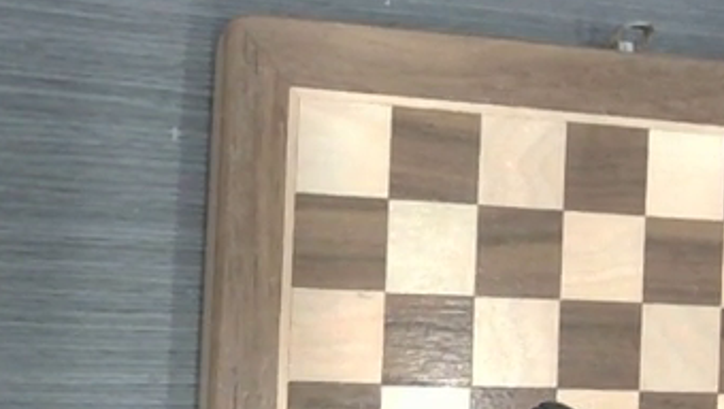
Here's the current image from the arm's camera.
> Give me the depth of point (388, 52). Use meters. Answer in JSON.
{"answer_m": 0.305}
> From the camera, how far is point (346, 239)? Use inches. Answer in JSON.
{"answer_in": 11.6}
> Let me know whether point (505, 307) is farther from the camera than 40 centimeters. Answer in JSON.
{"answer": false}
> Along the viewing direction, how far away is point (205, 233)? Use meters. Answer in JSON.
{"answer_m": 0.297}
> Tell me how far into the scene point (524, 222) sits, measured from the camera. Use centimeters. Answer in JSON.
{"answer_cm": 31.3}
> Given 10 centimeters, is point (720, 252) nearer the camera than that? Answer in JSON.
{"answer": false}
